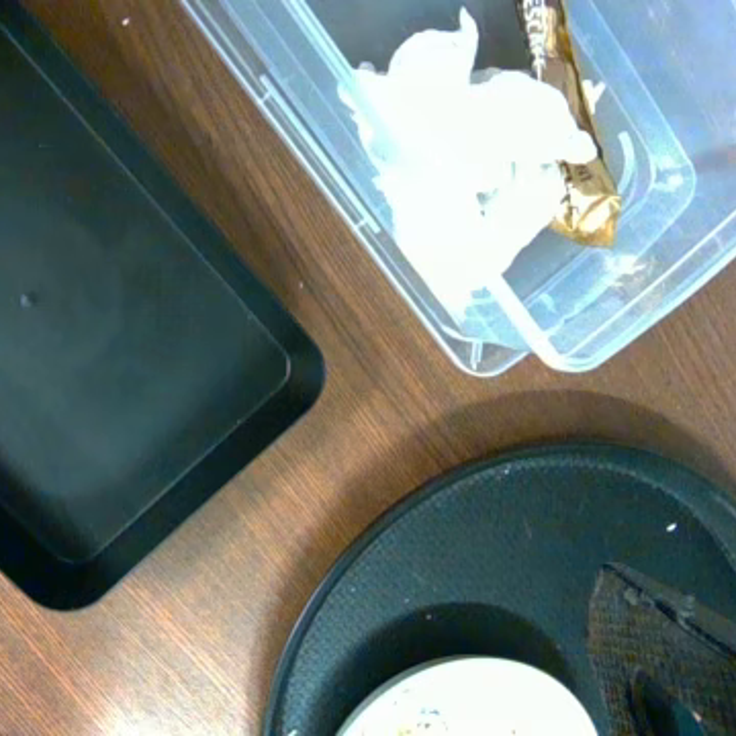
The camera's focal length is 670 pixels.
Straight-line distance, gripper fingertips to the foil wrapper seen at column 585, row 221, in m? 0.343
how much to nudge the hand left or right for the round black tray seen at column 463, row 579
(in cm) right 11.5
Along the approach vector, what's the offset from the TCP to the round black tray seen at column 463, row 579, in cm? 23.1
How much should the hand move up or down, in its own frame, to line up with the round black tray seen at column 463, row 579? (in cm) down 21.6
